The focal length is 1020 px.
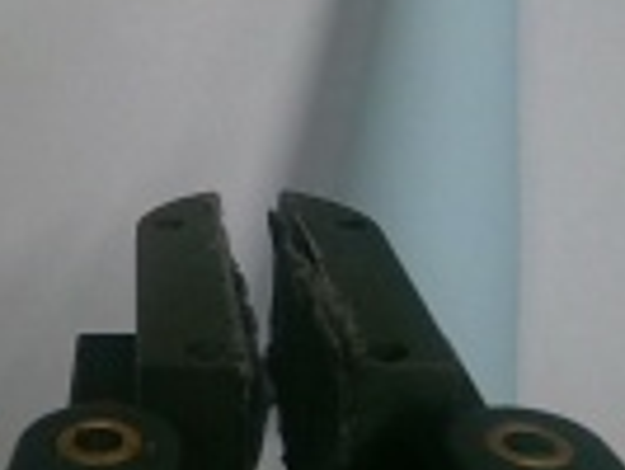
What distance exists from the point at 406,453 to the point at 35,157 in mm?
102

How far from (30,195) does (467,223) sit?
2.66 inches

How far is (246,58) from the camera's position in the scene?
174 millimetres

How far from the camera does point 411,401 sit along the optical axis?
7.8cm

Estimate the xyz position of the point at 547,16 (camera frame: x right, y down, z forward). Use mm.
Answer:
(41, -39, 189)

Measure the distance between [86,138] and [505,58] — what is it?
6.7 cm

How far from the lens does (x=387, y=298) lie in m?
0.088

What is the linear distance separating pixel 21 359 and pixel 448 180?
67mm

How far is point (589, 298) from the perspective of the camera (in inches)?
6.71

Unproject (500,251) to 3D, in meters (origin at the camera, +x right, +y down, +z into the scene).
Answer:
(0.024, 0.002, 0.141)

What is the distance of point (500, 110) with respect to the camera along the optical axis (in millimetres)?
156

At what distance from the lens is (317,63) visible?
17.7 centimetres

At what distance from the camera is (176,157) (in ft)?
0.543

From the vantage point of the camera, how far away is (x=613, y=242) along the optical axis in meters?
0.175

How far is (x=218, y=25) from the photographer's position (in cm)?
17.6

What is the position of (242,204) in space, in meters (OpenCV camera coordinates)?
(-0.012, -0.005, 0.165)
